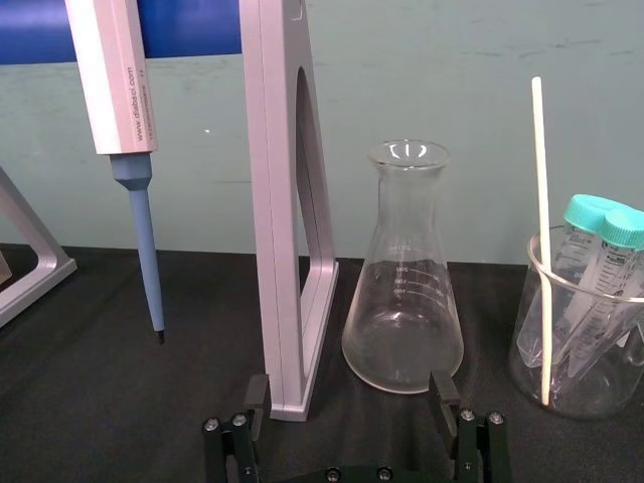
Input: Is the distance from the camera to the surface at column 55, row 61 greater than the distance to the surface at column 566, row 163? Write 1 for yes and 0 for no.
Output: 0
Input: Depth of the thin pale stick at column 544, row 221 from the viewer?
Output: 22.9 centimetres
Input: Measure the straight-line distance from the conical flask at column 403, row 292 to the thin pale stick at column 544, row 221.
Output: 9.3 centimetres
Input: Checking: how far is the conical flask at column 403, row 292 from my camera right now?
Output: 22.4 centimetres
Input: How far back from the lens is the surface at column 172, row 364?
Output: 29.3 centimetres
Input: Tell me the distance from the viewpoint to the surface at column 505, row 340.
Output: 29.2 centimetres
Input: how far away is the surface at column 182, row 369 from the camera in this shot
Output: 28.9 centimetres
